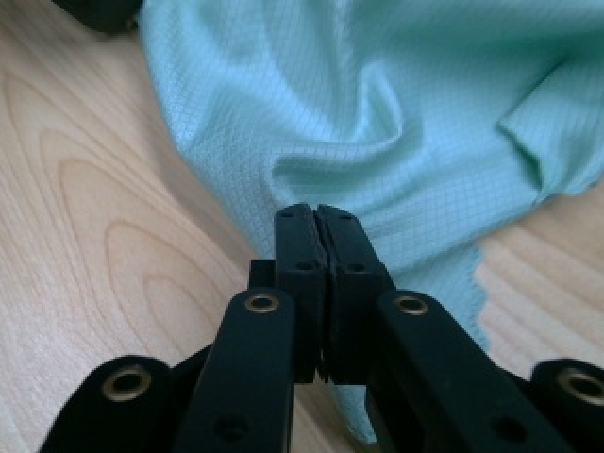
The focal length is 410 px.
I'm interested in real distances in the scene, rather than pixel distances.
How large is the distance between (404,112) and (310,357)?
9.1cm

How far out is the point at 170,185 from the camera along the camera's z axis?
132 mm

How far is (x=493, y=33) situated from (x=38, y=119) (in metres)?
0.161

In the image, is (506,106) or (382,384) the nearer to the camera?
(382,384)

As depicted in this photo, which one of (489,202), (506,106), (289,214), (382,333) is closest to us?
(382,333)

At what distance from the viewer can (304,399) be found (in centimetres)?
10.8

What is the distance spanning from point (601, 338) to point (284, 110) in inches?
4.68

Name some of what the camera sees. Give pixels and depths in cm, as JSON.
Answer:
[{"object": "cloth", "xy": [406, 104], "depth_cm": 13.8}]

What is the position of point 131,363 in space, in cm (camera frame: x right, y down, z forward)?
(-2.6, 2.1, 6.1)

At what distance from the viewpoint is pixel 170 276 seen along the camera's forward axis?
0.119 m

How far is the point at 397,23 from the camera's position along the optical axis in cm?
13.6

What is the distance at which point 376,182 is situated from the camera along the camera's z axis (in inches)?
4.77

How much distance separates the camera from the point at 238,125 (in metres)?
0.121

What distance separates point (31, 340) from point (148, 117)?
0.264 ft

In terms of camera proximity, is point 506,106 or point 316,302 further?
point 506,106

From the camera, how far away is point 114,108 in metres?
0.142

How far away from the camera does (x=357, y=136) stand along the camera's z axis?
0.425 ft

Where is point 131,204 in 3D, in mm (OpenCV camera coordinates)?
(-54, -7, 127)
